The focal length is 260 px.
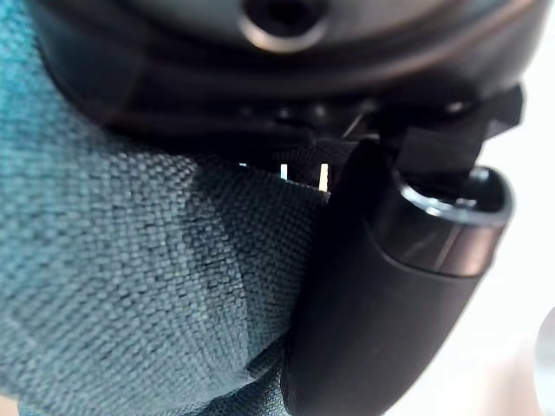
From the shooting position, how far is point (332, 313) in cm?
6.0

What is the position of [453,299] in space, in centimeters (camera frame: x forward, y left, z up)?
(5.1, -3.3, -1.5)

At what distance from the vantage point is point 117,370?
0.054 m

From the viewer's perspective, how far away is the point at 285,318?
0.066 m

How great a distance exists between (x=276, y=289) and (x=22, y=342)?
47 mm

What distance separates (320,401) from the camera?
68 millimetres

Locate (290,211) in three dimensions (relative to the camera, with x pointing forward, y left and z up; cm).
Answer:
(6.2, -0.1, 0.2)

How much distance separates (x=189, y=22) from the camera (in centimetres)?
3.7

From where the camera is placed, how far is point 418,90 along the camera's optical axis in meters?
0.046

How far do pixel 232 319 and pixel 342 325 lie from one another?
0.98 inches

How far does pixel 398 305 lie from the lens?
0.053m

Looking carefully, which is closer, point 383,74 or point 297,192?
point 383,74

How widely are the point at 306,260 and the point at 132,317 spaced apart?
39 millimetres

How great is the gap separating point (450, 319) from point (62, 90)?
8.6 centimetres

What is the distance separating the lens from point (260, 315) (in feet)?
0.203

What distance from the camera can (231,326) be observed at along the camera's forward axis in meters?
0.059

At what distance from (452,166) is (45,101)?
0.256ft

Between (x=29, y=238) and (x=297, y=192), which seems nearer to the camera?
(x=29, y=238)

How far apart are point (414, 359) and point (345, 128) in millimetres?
52

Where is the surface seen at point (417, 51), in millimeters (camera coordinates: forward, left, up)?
(40, -20, 26)
